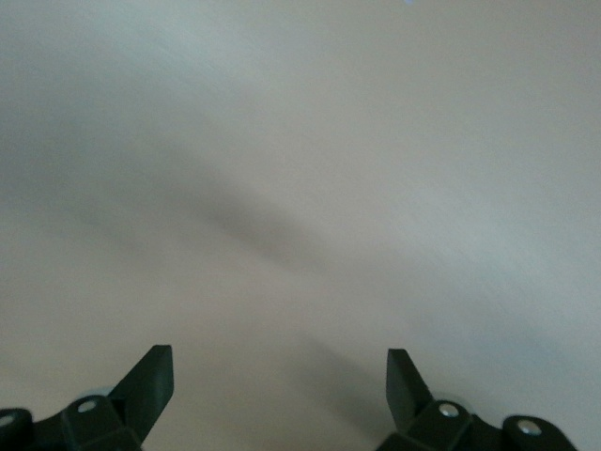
Is the surface at (31, 306) more than 4 inches from where the picture was taken? Format: JSON
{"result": true}
How far does the camera sit from the surface at (254, 111)? [inches] Round it. Format: JSON
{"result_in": 10}
Checking: how far is the surface at (265, 213) from my camera right now? [inches] Round it. Format: JSON
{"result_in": 10}
Give me the range from the camera to the surface at (572, 21). [inches] Round it. Format: JSON
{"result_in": 9}
At what distance from the camera does the surface at (541, 280) appear? [inches] Round it. Format: JSON
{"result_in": 10}
What's the distance to the surface at (457, 200) from the camera position? [inches] Round it. Format: JSON
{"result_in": 10}
Is the gap between the camera and the surface at (459, 285) smaller than 20 inches? Format: JSON
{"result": true}
need distance the surface at (541, 280) to the surface at (254, 111)
[inches] Round it. Format: JSON
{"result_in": 9}
